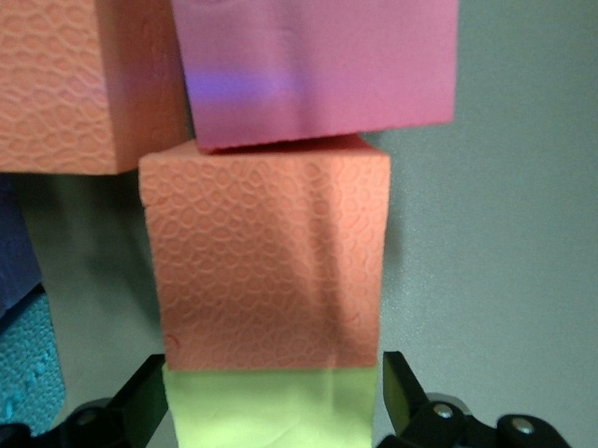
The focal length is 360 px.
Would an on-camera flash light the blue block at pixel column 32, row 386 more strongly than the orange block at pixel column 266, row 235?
no
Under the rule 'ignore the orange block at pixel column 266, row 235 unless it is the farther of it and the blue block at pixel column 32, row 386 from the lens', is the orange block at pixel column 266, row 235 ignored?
yes
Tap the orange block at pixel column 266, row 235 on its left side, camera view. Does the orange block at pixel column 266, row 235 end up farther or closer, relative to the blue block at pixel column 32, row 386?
farther
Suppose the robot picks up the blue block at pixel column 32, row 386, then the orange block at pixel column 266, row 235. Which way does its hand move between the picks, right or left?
right
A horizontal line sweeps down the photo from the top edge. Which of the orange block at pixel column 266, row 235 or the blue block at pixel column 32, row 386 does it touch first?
the orange block
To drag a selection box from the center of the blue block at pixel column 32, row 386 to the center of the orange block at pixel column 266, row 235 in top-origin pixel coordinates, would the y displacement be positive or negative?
negative
